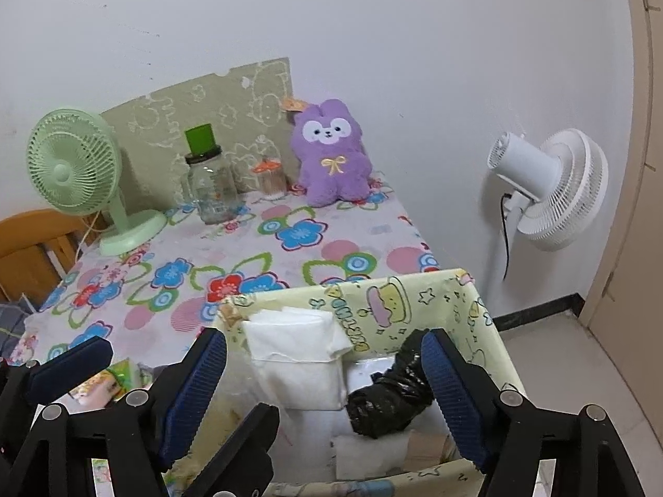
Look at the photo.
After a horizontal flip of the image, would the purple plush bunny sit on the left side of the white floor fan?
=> No.
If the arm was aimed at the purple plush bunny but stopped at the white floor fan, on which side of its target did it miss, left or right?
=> Right.
